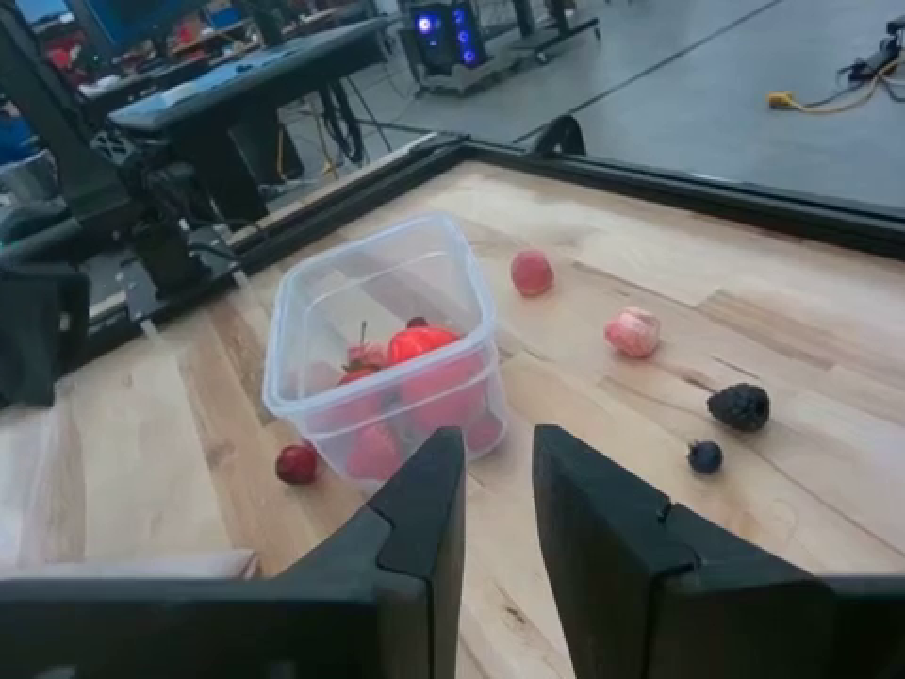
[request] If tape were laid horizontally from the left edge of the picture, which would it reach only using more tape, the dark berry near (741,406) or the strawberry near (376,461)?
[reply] the dark berry
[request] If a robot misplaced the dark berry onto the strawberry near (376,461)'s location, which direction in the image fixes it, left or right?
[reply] right
